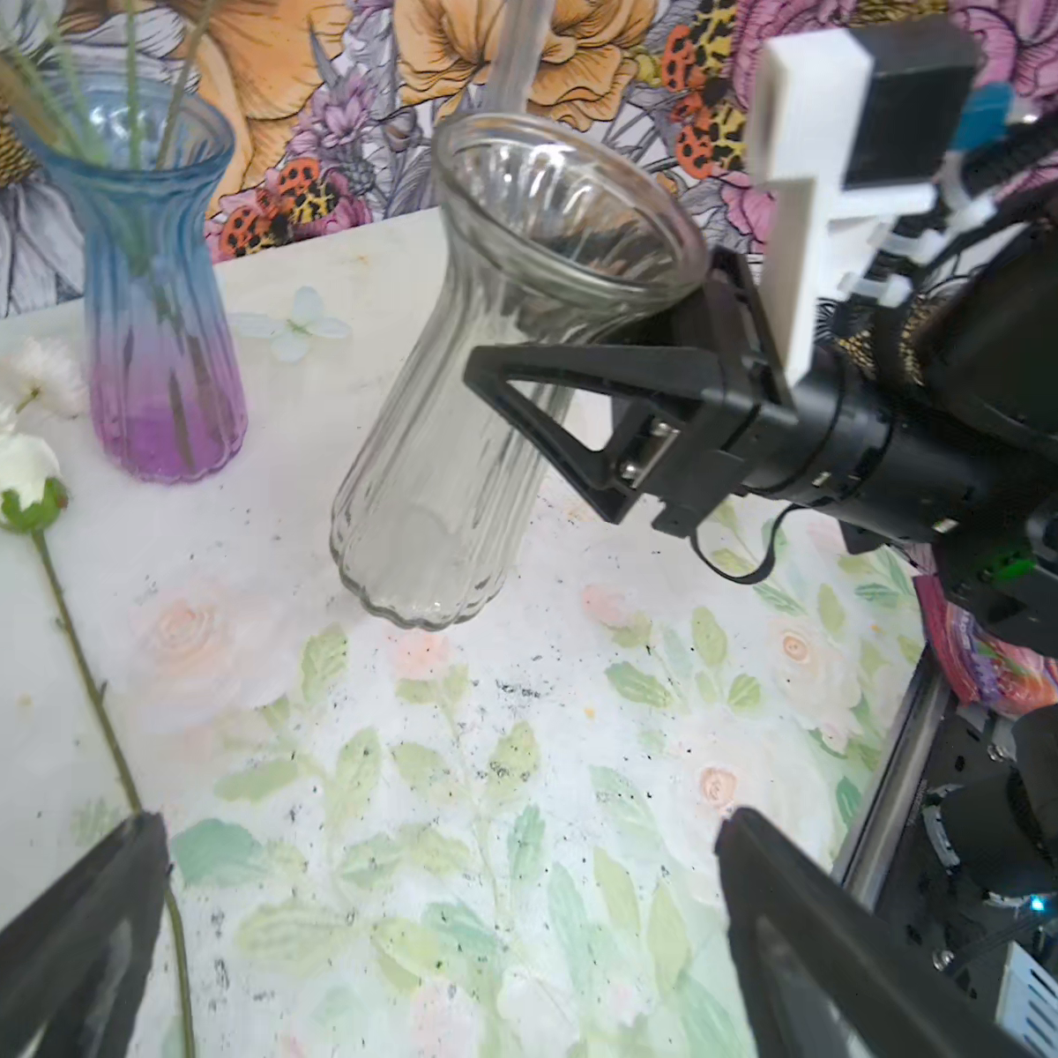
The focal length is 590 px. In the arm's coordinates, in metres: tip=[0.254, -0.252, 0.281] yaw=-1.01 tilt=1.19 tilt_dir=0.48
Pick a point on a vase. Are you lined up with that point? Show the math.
Vase: at (551, 200)
Where the gripper would land if it went straight down: (329, 994)
Error right in the image ≈ 0.045 m
Error up in the image ≈ 0.221 m
Image right, in the arm's axes = (cos(yaw), sin(yaw)) = (cos(-1.01), sin(-1.01)) = (0.532, -0.847)
Image up, in the arm's axes = (-sin(yaw), cos(yaw)) = (0.847, 0.532)
Move = error right × image right + error up × image up = 0.045 × (0.532, -0.847) + 0.221 × (0.847, 0.532) = (0.211, 0.079) m
Target = tip + move = (0.254, -0.252) + (0.211, 0.079) = (0.465, -0.173) m
Length of the move = √(0.211² + 0.079²) = 0.225 m
Lined up (within 0.02 m)? 0.225 ≥ 0.02, so no
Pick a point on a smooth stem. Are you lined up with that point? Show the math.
Smooth stem: at (93, 689)
Where the gripper would land if it went straight down: (329, 994)
Error right in the image ≈ -0.152 m
Error up in the image ≈ 0.132 m
Image right, in the arm's axes = (cos(yaw), sin(yaw)) = (cos(-1.01), sin(-1.01)) = (0.532, -0.847)
Image up, in the arm's axes = (-sin(yaw), cos(yaw)) = (0.847, 0.532)
Move = error right × image right + error up × image up = -0.152 × (0.532, -0.847) + 0.132 × (0.847, 0.532) = (0.031, 0.199) m
Target = tip + move = (0.254, -0.252) + (0.031, 0.199) = (0.285, -0.053) m
Length of the move = √(0.031² + 0.199²) = 0.201 m
Lined up (within 0.02 m)? 0.201 ≥ 0.02, so no
